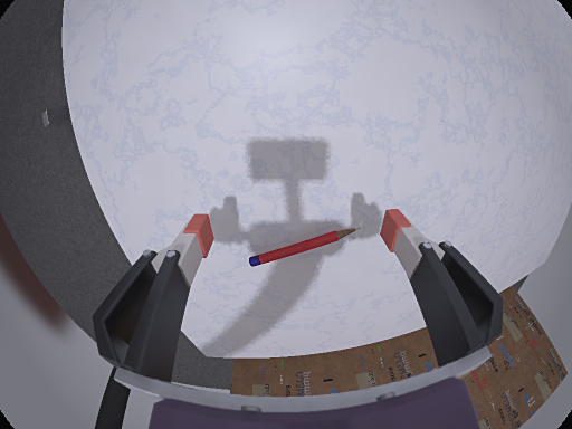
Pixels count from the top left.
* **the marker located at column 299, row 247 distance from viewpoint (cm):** 22.4
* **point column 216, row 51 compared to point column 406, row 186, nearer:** point column 216, row 51
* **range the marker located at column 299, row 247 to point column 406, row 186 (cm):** 13.2
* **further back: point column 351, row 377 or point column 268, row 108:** point column 351, row 377
